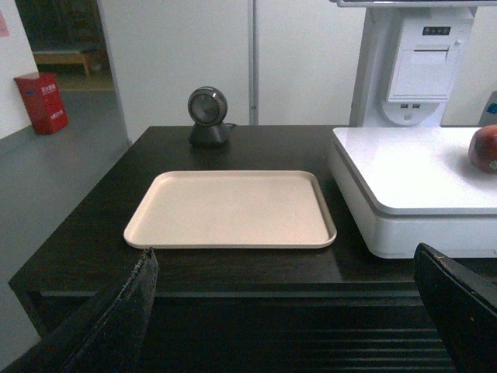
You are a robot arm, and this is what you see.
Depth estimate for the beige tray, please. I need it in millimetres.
About 513 millimetres.

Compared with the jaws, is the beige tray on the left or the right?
Left.

